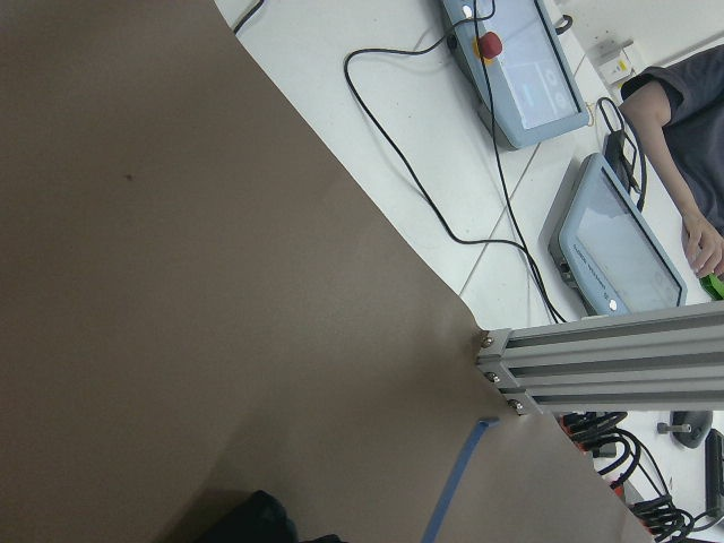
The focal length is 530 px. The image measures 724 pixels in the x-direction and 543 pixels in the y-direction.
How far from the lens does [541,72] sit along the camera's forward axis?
708 millimetres

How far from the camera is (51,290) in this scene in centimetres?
23.1

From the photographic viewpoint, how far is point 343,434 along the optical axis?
0.31 meters

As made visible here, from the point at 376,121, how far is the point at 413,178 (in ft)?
0.22

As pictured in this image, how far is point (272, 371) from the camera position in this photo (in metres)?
0.29

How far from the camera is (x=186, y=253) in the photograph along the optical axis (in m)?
0.27

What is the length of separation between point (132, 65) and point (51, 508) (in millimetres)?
214

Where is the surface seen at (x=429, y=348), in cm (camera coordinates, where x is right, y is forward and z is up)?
(4.7, 36.7, -5.2)

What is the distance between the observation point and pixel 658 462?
75.3 cm

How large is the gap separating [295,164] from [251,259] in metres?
0.07

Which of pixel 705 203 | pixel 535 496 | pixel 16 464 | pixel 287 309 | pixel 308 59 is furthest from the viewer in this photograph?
pixel 705 203

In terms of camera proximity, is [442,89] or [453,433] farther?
[442,89]

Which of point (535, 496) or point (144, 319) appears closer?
point (144, 319)

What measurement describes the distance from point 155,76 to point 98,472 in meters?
0.20

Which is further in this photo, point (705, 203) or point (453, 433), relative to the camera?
point (705, 203)

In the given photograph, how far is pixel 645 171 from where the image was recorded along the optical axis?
899 millimetres

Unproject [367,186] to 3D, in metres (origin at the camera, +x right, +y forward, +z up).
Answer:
(0.004, 0.510, 0.086)

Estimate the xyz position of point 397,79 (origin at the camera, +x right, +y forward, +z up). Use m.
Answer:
(0.038, 0.570, 0.211)

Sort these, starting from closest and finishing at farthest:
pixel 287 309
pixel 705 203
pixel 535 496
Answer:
pixel 287 309, pixel 535 496, pixel 705 203

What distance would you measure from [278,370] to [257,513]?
2.86 inches

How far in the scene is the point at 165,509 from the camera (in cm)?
24.3

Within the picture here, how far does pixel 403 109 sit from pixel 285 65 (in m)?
0.14

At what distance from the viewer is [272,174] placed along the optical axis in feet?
1.03
